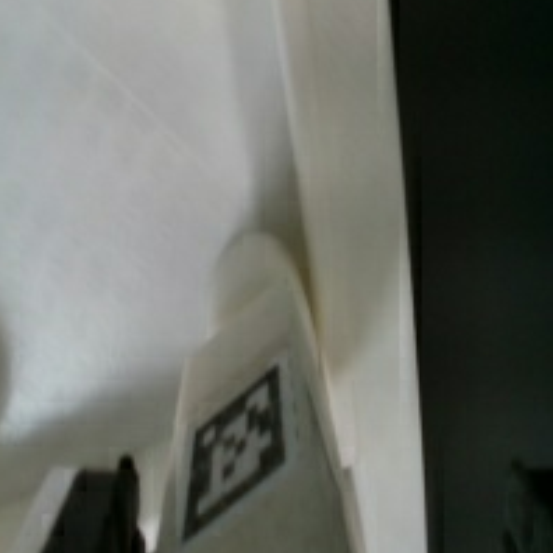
1. i need the depth for the spot at pixel 551,26
approximately 5.6 in
2. Does the spot at pixel 213,104 fall at a range of less than 8.3 in from the camera? Return a boolean.
true
3. Find out if the spot at pixel 68,65 is farther than 3 in from the camera
Return a boolean.
true
4. Under 2.6 in from the camera, the spot at pixel 512,62? Return a boolean.
false
5. The spot at pixel 515,124 — depth?
approximately 5.8 in
6. How far off is the spot at pixel 68,65 from the spot at pixel 515,124?
approximately 5.6 in
7. distance from the spot at pixel 551,26 to the spot at pixel 76,216?
approximately 6.2 in
